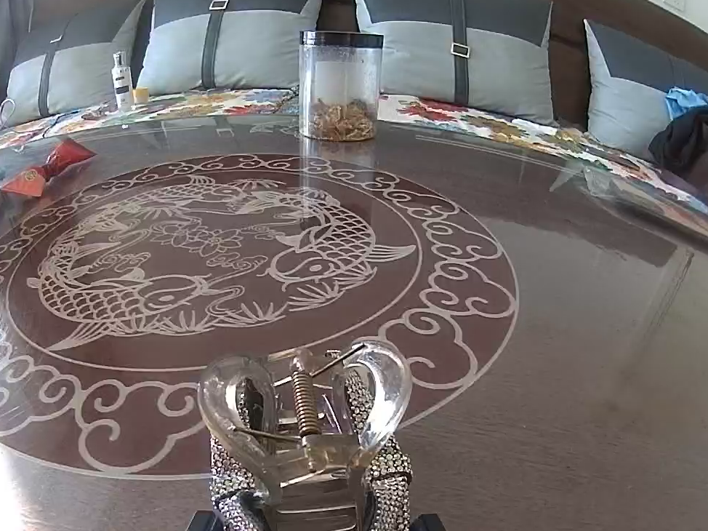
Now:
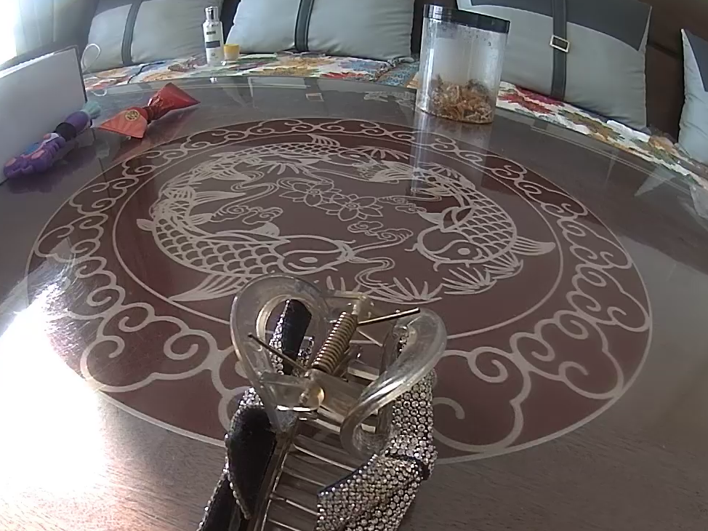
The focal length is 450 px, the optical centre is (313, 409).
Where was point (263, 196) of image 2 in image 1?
[136, 242]
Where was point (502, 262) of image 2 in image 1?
[354, 273]
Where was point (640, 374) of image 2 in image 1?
[497, 358]
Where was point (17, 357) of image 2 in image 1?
out of view
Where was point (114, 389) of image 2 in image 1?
out of view
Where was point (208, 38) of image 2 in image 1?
[117, 84]
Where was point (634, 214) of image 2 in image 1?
[514, 205]
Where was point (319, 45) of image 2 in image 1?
[225, 80]
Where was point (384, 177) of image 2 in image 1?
[250, 207]
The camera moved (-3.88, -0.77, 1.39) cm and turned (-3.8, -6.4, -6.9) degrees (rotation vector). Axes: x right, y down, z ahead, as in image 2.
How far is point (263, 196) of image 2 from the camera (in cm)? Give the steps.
Match in image 1: (136, 242)
Lens distortion: too large to triangulate
Depth by eye ≈ 23.5 cm
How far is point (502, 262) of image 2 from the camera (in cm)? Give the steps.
Match in image 1: (354, 273)
Lens distortion: too large to triangulate
Depth by eye ≈ 19.8 cm
